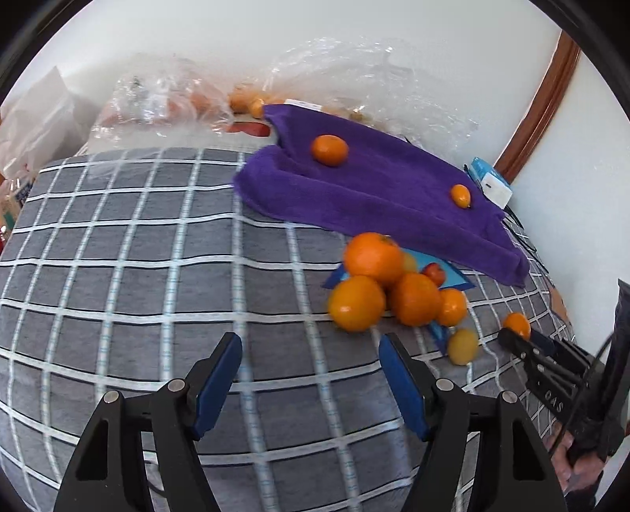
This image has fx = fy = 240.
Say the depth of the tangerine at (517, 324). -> 16.1 centimeters
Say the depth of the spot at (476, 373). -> 15.1 centimeters
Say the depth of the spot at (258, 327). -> 12.9 centimeters
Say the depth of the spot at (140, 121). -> 19.0 centimeters
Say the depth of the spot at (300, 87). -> 33.1 centimeters
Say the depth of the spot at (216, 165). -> 20.8 centimeters
